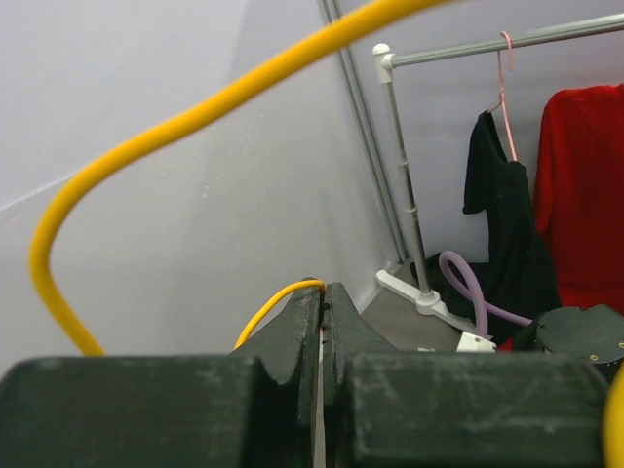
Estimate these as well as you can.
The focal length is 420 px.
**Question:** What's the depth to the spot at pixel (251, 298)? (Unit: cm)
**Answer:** approximately 82.7 centimetres

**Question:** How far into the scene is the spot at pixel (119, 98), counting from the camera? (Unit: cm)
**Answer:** approximately 62.6 centimetres

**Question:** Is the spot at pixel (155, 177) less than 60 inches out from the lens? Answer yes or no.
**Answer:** yes

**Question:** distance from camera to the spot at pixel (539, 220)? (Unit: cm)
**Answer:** approximately 80.0 centimetres

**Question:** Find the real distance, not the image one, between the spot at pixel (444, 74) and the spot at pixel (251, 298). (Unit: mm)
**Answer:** approximately 584 millimetres

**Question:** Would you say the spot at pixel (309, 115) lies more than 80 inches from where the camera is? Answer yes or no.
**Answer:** no

